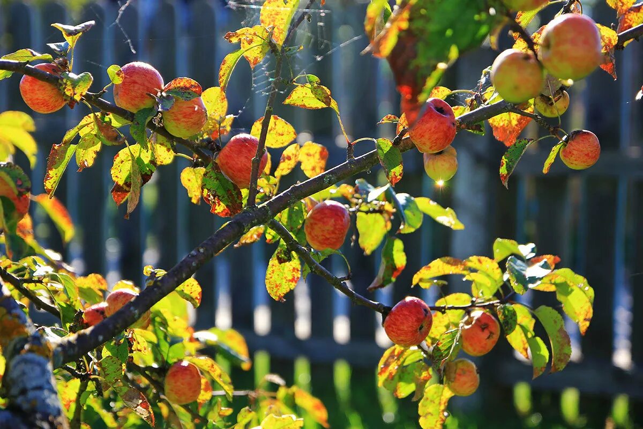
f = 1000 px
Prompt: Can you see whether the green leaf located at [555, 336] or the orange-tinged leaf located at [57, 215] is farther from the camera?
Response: the orange-tinged leaf

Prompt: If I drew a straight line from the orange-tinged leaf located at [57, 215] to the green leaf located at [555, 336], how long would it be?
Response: 62.4 cm

